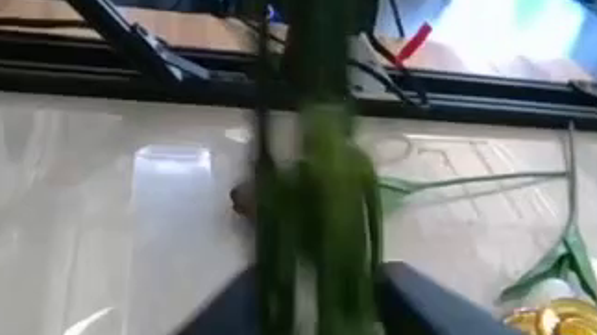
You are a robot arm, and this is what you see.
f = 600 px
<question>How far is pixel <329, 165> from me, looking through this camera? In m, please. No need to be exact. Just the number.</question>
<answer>0.10</answer>
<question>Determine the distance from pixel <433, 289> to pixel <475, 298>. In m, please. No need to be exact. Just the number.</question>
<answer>0.36</answer>
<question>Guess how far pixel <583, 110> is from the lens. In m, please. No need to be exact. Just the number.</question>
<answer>0.66</answer>
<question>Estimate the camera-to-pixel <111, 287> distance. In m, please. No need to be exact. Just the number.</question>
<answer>0.36</answer>
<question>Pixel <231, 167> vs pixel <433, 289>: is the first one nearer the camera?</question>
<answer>No.</answer>
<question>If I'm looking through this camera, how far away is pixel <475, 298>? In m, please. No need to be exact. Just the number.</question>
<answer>0.43</answer>
